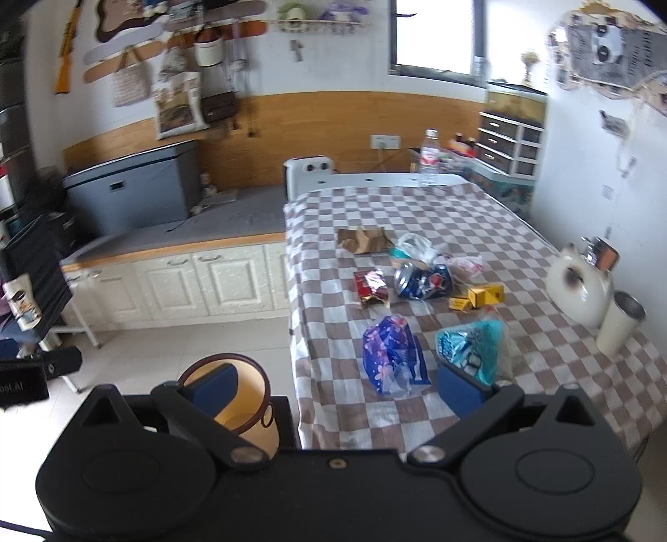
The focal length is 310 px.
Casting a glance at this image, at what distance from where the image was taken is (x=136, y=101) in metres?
1.237

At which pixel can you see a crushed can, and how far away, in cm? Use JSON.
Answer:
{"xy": [423, 280], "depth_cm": 54.3}

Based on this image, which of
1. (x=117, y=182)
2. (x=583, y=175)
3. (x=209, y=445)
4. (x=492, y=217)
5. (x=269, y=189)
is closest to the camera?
(x=209, y=445)

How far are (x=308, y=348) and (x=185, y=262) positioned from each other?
1.106m

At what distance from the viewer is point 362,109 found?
5.010 feet

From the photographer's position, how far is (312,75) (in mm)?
1373

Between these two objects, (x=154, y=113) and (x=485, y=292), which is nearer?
(x=485, y=292)

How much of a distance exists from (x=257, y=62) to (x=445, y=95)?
1.099m

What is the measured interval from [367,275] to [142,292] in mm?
1326

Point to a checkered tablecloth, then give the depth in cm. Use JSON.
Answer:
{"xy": [417, 209], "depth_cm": 87.1}

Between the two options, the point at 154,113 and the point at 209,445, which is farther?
the point at 154,113

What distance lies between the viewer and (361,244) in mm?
647

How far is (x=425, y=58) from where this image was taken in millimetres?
1439

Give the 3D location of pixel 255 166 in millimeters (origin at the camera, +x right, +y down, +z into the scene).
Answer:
(-483, -698, 1626)

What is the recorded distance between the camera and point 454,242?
71.4 cm

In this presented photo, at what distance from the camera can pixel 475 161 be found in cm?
148.0

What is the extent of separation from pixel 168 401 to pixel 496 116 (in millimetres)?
1696

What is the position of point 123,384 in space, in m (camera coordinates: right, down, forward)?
(-1.057, 0.460, 1.187)

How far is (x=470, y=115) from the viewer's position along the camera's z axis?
1.598 m
